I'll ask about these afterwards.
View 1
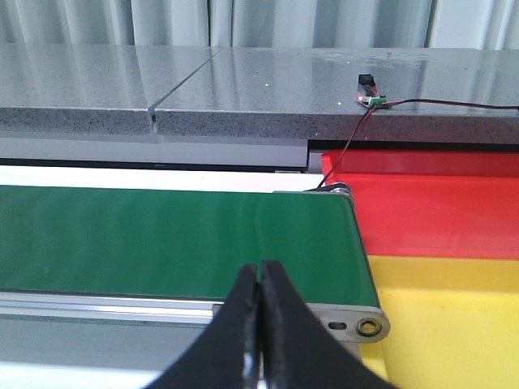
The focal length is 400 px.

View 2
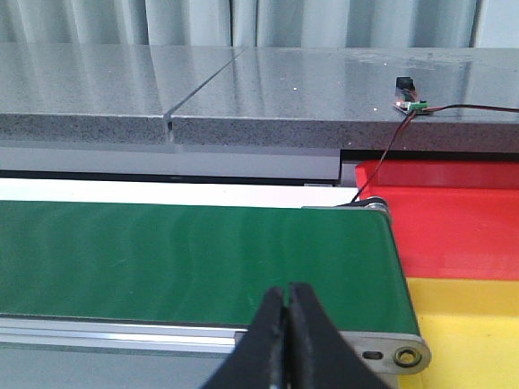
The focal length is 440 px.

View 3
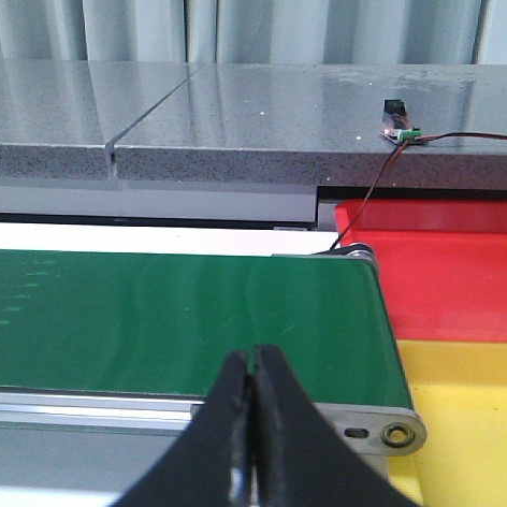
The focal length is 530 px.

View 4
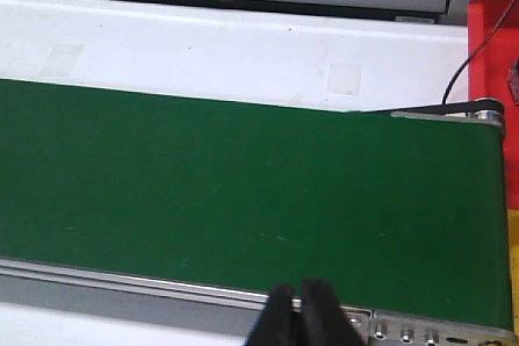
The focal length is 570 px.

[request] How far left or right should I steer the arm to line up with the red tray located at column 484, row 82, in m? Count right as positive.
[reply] +0.152
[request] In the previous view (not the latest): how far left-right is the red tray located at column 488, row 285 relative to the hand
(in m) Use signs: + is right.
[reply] +0.215
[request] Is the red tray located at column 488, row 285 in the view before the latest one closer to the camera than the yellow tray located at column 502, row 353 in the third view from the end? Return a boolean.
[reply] false
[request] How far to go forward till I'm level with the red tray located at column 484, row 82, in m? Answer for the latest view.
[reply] 0.376
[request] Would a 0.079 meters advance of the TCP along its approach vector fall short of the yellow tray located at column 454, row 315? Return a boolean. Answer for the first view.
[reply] true
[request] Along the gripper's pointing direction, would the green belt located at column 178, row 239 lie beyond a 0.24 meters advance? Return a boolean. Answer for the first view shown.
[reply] false
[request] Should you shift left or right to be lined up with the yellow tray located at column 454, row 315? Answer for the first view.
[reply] right
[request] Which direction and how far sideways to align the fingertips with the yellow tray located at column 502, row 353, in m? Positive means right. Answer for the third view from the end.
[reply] +0.158
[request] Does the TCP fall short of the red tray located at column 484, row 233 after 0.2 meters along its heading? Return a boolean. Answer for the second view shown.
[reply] true
